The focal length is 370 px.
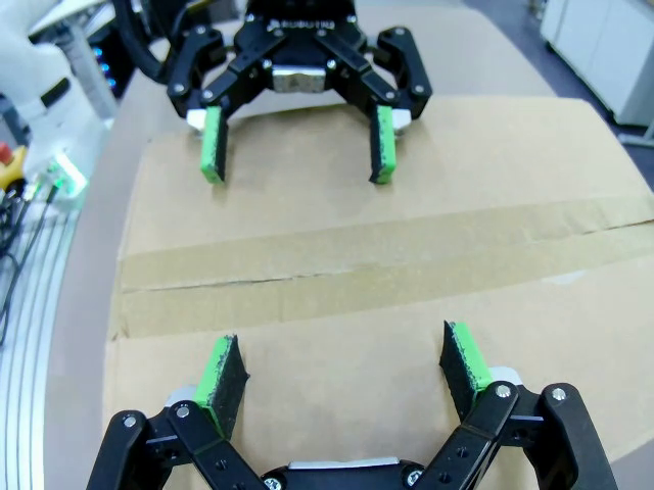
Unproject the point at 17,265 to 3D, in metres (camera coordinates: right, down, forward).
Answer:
(-0.581, 0.018, 0.545)

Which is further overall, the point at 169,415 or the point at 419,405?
the point at 419,405

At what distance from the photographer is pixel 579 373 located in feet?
0.45

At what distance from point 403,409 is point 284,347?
0.06 meters

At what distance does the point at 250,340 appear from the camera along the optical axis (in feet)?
0.54

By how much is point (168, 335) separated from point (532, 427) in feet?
0.53

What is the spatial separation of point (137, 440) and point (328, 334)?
96 mm

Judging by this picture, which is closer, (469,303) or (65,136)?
(469,303)

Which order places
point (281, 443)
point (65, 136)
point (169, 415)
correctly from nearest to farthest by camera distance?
point (169, 415)
point (281, 443)
point (65, 136)

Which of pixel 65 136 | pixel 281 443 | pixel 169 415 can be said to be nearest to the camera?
pixel 169 415

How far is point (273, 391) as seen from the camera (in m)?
0.15

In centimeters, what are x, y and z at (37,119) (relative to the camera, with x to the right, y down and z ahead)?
(-46.5, -22.4, 45.3)

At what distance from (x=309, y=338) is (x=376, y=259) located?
54mm

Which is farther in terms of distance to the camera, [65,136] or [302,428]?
[65,136]

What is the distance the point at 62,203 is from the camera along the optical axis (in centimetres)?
58.0

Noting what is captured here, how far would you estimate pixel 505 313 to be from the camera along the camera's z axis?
161 millimetres

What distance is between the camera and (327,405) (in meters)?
0.14

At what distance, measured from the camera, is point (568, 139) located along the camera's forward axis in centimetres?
22.8

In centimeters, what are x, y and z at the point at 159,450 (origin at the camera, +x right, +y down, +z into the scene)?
(-4.8, 5.8, 9.4)

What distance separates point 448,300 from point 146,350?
0.491ft

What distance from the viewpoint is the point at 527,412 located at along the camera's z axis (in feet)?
0.31

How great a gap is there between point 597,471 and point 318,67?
243 mm

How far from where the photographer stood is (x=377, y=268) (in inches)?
7.27
